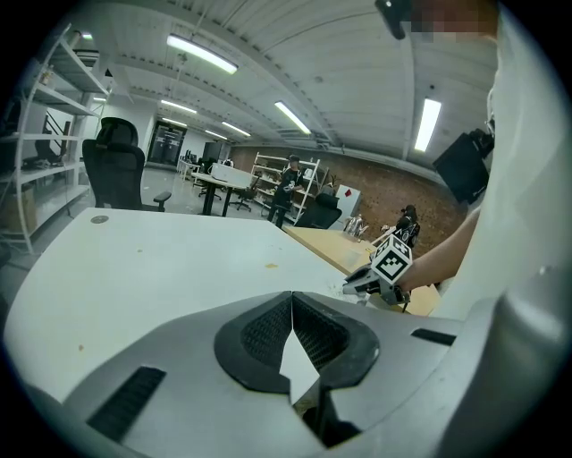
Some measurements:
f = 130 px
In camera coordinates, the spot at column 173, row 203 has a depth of 2.34 m.
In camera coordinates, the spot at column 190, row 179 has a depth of 4.73 m.
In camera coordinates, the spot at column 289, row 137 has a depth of 3.92 m.
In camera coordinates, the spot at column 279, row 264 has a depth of 0.39 m.
